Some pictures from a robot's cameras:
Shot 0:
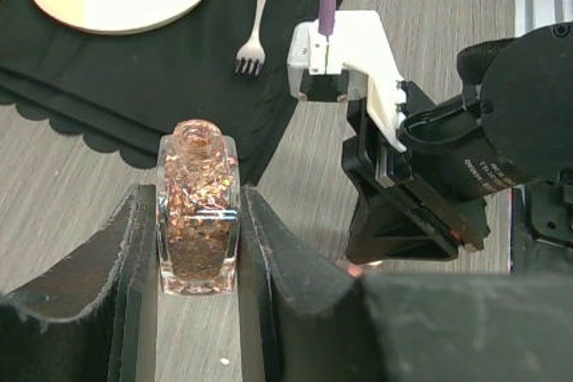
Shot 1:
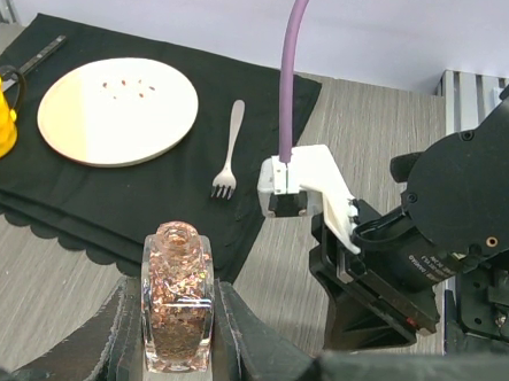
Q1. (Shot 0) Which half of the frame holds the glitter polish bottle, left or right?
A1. Left.

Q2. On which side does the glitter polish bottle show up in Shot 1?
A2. Left.

